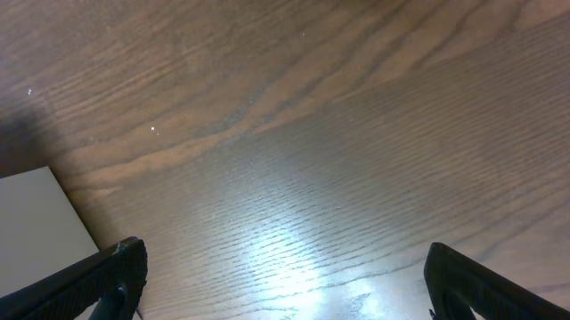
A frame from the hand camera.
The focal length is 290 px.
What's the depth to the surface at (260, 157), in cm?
approx. 25.8 centimeters
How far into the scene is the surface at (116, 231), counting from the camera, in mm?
approx. 292 millimeters
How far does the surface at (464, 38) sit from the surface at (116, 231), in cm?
approx. 35.9 centimeters
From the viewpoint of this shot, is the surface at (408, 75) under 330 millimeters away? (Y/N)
Y
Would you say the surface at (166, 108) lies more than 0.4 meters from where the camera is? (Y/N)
N
